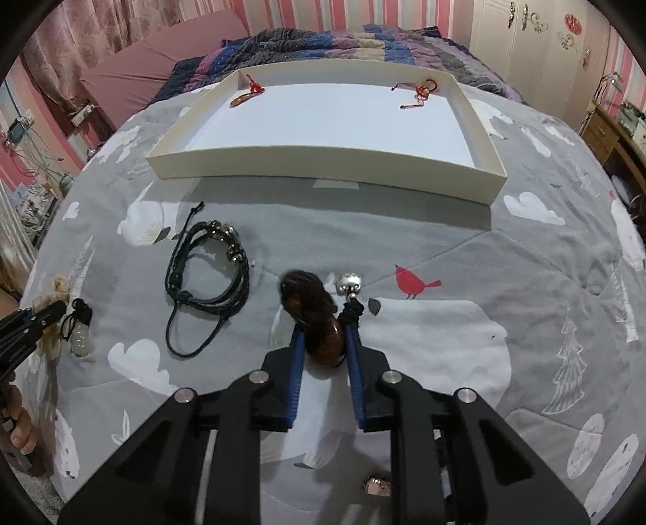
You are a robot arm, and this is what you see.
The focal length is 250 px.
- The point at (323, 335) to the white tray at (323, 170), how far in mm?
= 126
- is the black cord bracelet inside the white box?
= No, it's on the bedding.
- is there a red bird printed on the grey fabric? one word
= Yes
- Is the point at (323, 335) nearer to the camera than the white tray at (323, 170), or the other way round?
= point at (323, 335)
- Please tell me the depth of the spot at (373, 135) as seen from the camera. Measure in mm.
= 216
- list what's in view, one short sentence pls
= A shallow white box with red-corded trinkets, a black cord bracelet, a brown carved piece, black grippers, and a bed with patterned bedding.
